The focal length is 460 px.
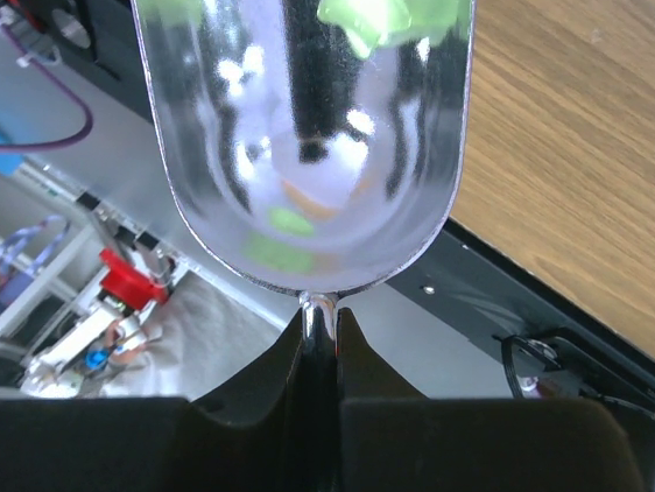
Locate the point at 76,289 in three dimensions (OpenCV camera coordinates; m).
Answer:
(-1.170, 0.204, 2.159)

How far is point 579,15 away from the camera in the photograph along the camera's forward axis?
157 millimetres

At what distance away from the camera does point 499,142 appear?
222 mm

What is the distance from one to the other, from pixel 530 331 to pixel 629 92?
0.235m

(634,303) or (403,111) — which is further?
(634,303)

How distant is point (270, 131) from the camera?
0.091 m

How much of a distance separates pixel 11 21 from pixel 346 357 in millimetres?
469

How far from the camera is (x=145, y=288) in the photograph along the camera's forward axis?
3.394 ft

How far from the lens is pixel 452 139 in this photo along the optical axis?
9.6cm

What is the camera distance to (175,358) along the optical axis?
2.988ft

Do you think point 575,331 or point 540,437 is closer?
point 540,437

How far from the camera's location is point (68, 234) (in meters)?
2.095

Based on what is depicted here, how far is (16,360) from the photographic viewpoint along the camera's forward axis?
2.060m

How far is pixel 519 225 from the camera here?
0.264 meters

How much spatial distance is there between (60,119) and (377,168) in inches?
22.79

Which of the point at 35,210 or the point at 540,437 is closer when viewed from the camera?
the point at 540,437

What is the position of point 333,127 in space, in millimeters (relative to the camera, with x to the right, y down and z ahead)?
(1, -23, 91)

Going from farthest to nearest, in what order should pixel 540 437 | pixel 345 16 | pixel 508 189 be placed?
pixel 508 189 → pixel 345 16 → pixel 540 437

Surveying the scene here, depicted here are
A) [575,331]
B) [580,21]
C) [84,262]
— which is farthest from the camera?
[84,262]

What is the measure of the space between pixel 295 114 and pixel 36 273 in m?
2.285

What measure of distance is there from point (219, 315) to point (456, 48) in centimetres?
91.3

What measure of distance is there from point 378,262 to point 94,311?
105.6 centimetres

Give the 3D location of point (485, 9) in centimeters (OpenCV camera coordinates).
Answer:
(6.1, -9.1, 17.4)
